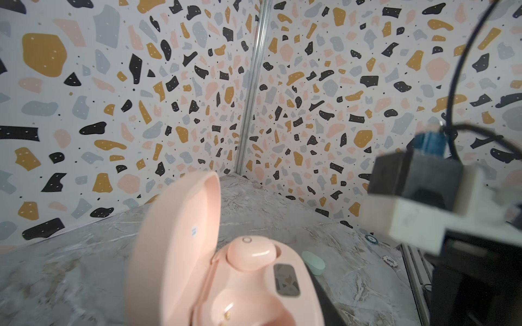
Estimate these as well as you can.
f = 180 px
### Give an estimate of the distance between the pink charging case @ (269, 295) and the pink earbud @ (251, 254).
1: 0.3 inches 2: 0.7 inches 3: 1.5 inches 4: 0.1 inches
2: 0.7 inches

